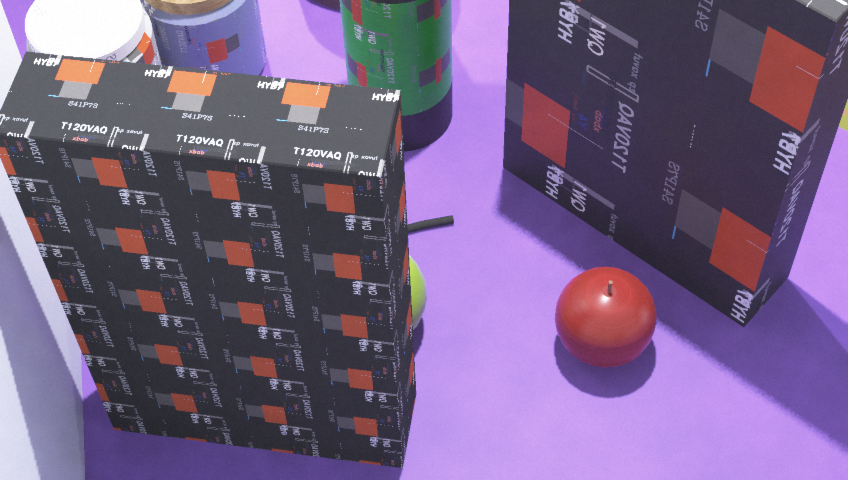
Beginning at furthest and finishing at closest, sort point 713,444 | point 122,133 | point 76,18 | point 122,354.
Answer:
point 76,18, point 713,444, point 122,354, point 122,133

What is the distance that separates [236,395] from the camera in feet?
2.754

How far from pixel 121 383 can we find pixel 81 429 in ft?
0.224

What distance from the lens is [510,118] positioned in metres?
0.973

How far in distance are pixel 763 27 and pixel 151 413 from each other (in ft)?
1.416

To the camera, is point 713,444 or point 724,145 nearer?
point 724,145

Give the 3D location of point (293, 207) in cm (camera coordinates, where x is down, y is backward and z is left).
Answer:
(-1.6, -67.5, 6.2)

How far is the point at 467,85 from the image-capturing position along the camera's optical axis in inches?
42.12

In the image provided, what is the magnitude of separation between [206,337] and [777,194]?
0.339 m

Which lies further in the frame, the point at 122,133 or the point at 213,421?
the point at 213,421

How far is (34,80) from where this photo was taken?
0.684 meters

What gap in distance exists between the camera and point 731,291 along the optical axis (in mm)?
921

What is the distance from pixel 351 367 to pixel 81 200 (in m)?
0.183

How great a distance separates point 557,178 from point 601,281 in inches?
4.47

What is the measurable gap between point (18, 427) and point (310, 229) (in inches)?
7.26

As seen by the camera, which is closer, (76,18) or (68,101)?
(68,101)

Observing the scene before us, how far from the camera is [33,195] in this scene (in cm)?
70.2

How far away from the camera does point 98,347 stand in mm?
818

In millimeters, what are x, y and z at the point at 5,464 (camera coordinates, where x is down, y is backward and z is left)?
(108, -680, 201)

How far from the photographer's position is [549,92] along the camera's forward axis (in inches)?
36.22

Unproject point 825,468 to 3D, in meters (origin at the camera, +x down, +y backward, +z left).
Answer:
(0.142, -0.878, -0.249)

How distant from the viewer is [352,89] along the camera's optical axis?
0.676 meters

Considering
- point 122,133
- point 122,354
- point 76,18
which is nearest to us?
point 122,133
